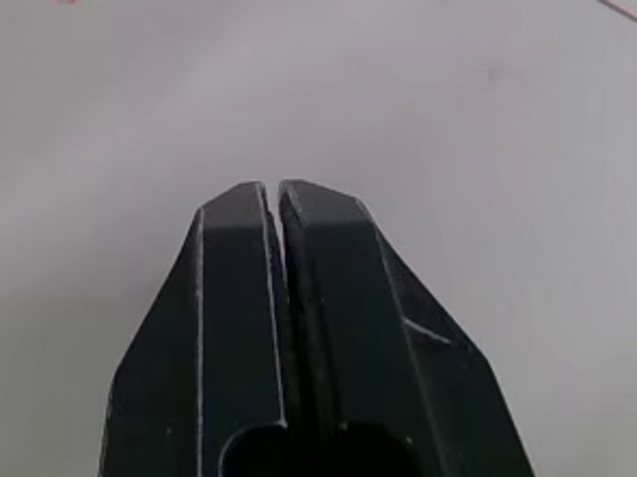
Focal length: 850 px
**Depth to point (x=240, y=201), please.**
about 8.5 cm

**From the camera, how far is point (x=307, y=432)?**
about 6.6 cm

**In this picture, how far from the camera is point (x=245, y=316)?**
about 7.1 cm

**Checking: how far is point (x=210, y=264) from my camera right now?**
about 7.5 cm

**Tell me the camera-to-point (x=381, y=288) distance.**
about 7.4 cm

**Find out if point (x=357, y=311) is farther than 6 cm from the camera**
yep

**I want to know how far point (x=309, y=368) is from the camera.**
about 6.9 cm

